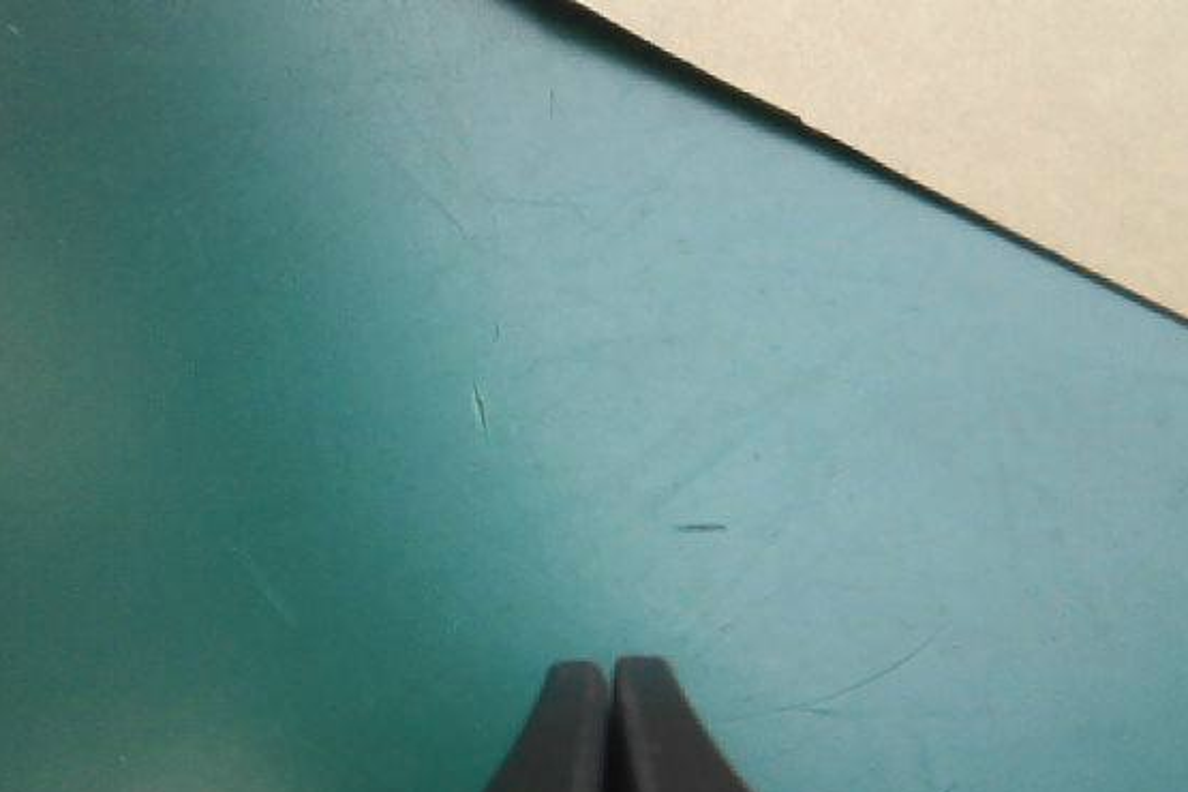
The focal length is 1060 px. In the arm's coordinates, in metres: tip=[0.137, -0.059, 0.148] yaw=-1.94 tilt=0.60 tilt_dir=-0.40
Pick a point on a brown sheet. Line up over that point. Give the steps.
Brown sheet: pixel (1037, 127)
Spot straight below the gripper: (603, 730)
Gap right in the image: about 0.094 m
Gap up in the image: about 0.120 m
Image right, in the arm's axes = (cos(yaw), sin(yaw)) = (cos(-1.94), sin(-1.94)) = (-0.361, -0.933)
Image up, in the arm's axes = (-sin(yaw), cos(yaw)) = (0.933, -0.361)
Move = gap right * image right + gap up * image up = 0.094 * (-0.361, -0.933) + 0.120 * (0.933, -0.361) = (0.078, -0.131) m
Goal = tip + move = (0.137, -0.059) + (0.078, -0.131) = (0.215, -0.190) m
Distance to move = sqrt(0.078^2 + (-0.131)^2) = 0.152 m
Lined up to begin with (within 0.02 m)? 0.152 >= 0.02, so no
